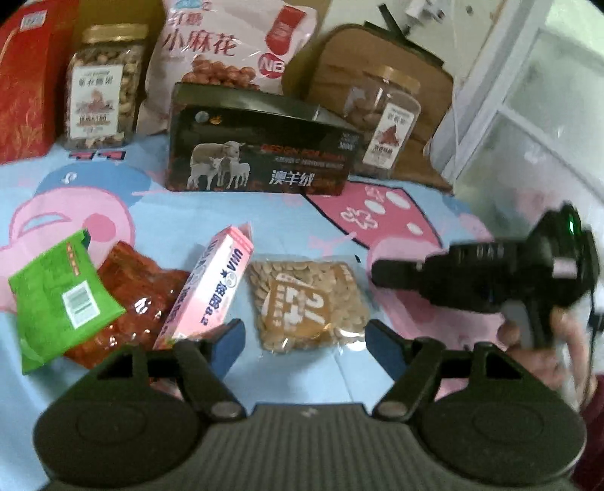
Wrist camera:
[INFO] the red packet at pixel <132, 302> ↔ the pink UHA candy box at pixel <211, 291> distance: 5 cm
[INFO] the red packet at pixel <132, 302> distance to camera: 13 cm
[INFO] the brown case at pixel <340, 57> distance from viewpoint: 38 cm
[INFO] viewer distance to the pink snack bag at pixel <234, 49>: 27 cm
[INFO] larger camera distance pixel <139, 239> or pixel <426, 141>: pixel <426, 141>
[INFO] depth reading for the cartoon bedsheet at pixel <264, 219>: 24 cm
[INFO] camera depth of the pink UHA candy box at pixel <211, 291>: 14 cm
